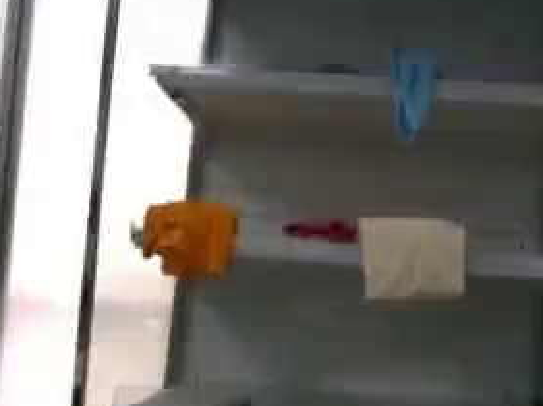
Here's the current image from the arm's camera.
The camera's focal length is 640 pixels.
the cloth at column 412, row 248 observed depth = 123 centimetres
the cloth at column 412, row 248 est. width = 19 centimetres
